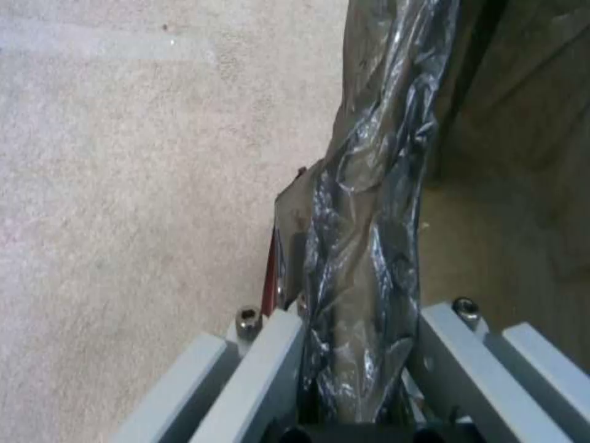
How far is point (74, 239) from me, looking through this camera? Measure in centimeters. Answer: 36.0cm
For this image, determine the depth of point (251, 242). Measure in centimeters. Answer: 44.8cm
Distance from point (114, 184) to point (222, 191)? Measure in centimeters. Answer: 14.4cm
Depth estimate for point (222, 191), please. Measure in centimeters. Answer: 45.6cm
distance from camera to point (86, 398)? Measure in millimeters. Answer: 311mm
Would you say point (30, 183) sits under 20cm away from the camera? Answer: No
